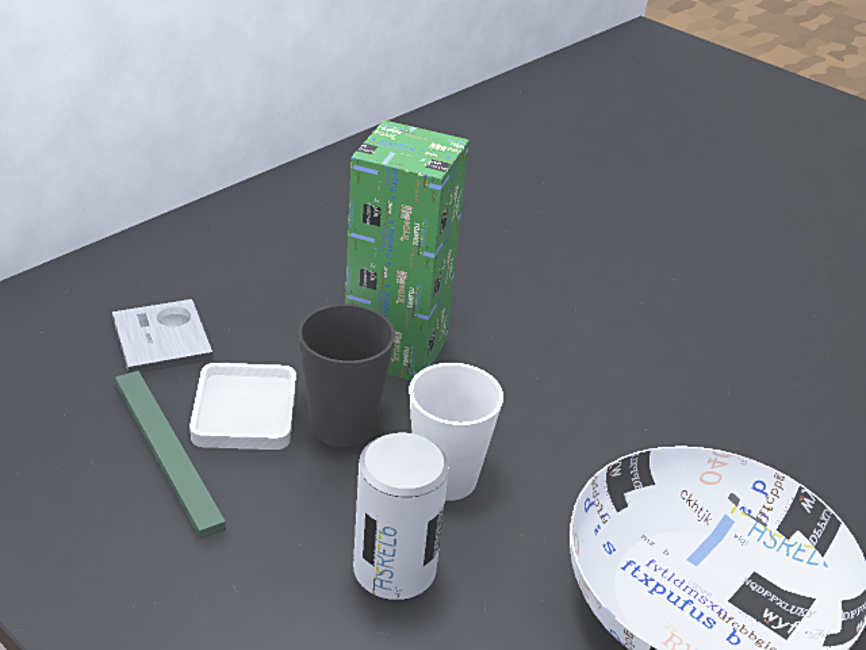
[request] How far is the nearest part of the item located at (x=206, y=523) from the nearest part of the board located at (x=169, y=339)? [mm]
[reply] Approx. 8 millimetres
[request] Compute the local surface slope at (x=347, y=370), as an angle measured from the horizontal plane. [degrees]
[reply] Approx. 84 degrees
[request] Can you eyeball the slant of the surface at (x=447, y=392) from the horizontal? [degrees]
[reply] Approx. 83 degrees
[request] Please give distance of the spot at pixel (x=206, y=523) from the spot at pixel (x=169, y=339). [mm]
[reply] Approx. 245 millimetres
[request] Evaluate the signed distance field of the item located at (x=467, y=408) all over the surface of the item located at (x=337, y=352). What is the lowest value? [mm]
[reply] Approx. 32 millimetres
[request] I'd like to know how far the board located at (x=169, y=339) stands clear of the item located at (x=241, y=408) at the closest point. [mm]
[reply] Approx. 22 millimetres
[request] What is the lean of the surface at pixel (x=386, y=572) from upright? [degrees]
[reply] Approx. 0 degrees
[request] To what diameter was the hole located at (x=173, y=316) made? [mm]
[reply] Approx. 34 millimetres
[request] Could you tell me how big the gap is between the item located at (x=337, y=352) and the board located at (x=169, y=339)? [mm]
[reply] Approx. 124 millimetres
